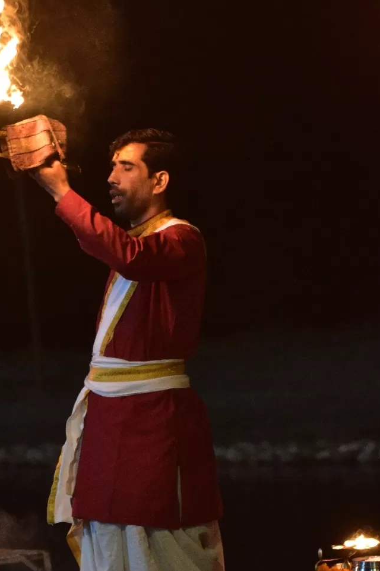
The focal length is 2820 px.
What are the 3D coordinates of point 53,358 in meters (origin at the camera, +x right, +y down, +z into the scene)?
(-2.08, 1.12, 42.93)

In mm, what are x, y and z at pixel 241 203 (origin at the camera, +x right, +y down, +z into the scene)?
(714, -1130, 38768)

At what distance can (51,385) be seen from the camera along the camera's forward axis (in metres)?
43.5

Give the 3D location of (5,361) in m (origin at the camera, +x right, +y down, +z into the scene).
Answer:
(-2.88, 1.18, 43.73)

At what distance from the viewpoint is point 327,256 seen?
3827 centimetres

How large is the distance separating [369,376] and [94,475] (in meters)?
35.7

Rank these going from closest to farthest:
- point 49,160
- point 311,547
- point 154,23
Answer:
point 49,160
point 311,547
point 154,23

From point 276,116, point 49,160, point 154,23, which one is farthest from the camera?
point 276,116

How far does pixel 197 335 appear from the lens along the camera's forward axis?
23.2 feet

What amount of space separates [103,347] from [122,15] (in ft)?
76.4

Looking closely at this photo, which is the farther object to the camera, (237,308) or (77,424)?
(237,308)

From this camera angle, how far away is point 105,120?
3251 centimetres

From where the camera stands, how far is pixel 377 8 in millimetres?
31109

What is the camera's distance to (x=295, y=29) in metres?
33.7

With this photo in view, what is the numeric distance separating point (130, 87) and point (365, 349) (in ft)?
26.5

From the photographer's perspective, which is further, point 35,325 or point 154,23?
point 35,325

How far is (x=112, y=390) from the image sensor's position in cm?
694

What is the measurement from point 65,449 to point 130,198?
2.33ft

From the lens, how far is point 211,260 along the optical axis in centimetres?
4040

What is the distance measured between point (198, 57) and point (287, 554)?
34.8 feet

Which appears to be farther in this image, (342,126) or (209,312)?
(209,312)

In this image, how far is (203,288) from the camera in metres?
7.20

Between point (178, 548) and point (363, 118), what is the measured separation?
91.8 ft
